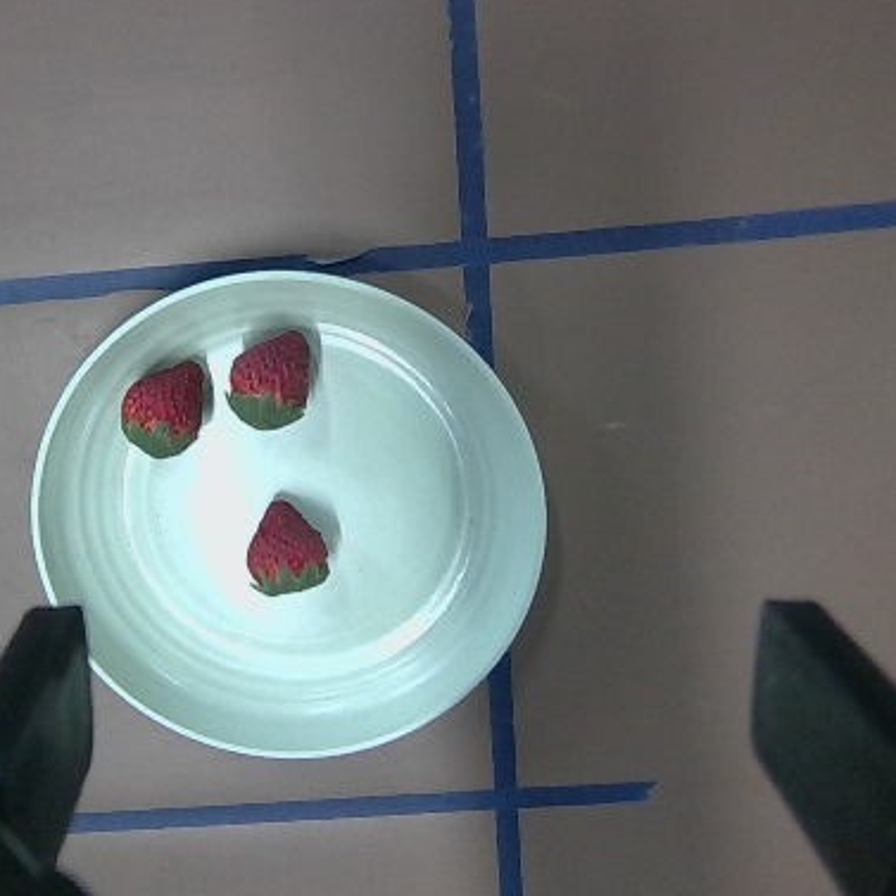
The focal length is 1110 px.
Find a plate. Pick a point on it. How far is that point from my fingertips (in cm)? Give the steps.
Where the fingertips would meet: pixel (420, 629), depth ≈ 15.9 cm
Plate: pixel (440, 626), depth ≈ 45.2 cm
Ahead = object depth - fingertip depth = 45.2 - 15.9 = 29.3 cm
Right of the fingertips ≈ 2.9 cm
Down from the fingertips ≈ 7.0 cm
Total distance = sqrt(ahead^2 + right^2 + down^2) = sqrt(29.3^2 + 2.9^2 + 7.0^2) = 30.3 cm
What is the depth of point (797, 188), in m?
0.415
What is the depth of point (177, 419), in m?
0.415
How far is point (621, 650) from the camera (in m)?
0.462
